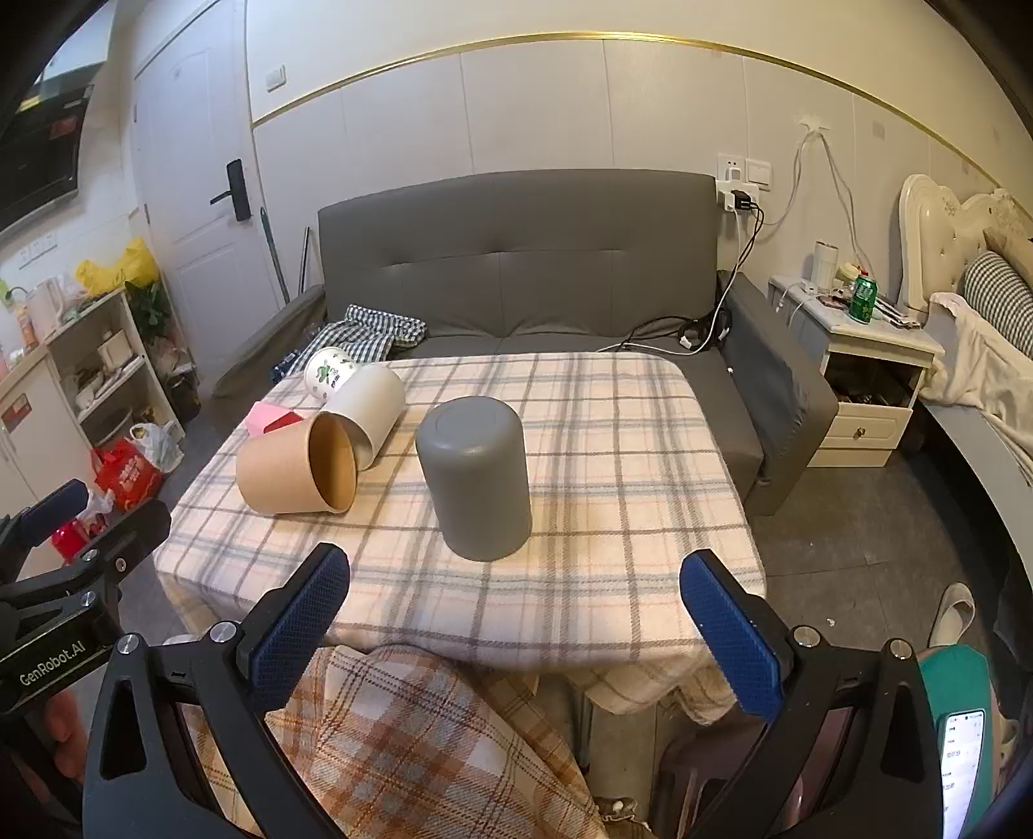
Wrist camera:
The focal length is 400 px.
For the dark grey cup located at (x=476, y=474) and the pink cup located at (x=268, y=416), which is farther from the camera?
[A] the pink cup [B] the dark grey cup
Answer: [A]
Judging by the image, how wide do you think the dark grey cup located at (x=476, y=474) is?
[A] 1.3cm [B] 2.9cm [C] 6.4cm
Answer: [C]
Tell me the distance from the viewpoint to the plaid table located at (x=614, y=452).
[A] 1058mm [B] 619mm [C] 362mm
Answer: [C]
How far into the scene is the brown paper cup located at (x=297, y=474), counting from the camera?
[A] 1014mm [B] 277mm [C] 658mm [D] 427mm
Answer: [B]
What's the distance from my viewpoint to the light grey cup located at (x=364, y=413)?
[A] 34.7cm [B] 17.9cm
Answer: [A]
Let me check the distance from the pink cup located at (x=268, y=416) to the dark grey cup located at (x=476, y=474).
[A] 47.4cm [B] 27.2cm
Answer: [B]
